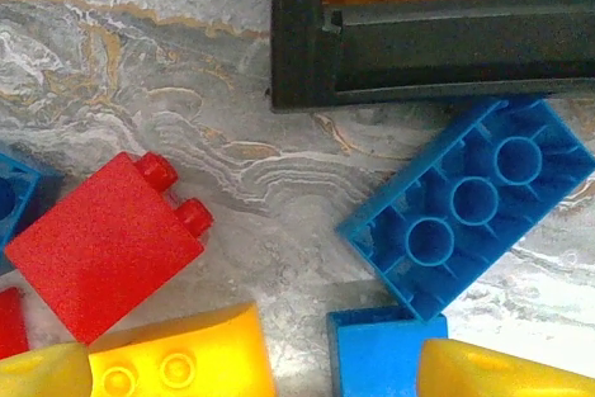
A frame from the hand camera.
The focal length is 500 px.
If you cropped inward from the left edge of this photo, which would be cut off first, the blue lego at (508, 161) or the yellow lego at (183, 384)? the yellow lego
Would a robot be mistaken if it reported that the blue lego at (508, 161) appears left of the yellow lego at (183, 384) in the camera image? yes
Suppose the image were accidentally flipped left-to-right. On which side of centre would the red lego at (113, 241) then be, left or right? right
